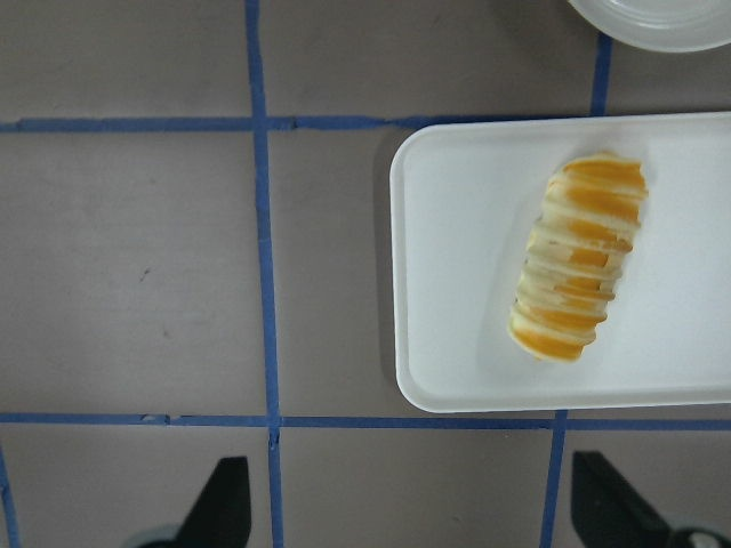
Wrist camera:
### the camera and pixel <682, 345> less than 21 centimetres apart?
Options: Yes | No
No

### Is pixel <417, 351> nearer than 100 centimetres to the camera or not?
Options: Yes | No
Yes

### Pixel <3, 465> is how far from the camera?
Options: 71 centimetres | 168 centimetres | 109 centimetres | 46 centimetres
46 centimetres

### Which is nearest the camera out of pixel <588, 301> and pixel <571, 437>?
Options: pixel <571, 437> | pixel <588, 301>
pixel <588, 301>

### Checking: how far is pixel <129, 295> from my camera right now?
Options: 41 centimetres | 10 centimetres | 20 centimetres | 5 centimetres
41 centimetres

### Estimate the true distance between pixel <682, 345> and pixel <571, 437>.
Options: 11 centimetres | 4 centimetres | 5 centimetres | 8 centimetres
11 centimetres

